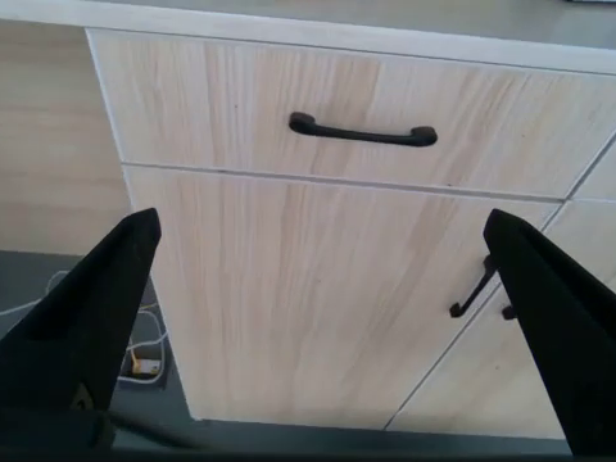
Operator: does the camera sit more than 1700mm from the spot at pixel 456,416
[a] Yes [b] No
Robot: b
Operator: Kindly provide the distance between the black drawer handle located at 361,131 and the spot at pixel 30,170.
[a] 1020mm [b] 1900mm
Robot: a
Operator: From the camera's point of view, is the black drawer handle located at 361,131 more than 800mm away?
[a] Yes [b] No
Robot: b
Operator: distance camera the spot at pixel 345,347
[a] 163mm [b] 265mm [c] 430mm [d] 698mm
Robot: d
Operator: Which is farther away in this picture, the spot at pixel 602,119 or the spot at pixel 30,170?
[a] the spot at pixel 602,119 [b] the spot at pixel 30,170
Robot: b
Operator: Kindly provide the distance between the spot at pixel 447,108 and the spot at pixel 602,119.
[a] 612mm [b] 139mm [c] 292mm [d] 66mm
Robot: b
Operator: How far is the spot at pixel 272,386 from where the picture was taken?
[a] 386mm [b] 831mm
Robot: b
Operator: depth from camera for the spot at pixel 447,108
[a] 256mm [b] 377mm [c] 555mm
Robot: b
